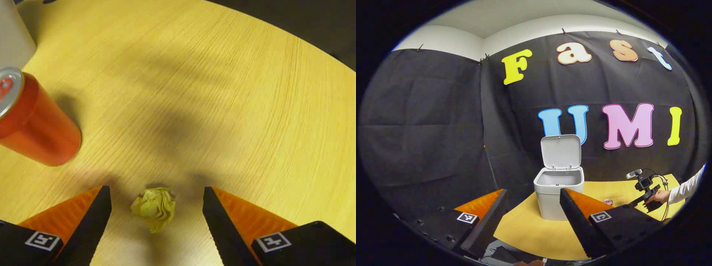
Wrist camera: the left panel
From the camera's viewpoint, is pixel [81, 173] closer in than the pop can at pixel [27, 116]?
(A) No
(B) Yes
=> (A)
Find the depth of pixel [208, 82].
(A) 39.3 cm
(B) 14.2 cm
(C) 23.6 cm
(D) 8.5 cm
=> (C)
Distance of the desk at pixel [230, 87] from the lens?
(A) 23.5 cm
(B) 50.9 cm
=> (A)
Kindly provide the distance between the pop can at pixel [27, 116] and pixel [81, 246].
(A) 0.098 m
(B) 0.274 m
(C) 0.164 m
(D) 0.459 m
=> (A)
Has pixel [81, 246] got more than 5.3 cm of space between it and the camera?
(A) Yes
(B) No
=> (A)
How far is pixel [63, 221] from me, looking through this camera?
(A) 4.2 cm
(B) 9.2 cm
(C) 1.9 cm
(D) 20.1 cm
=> (B)
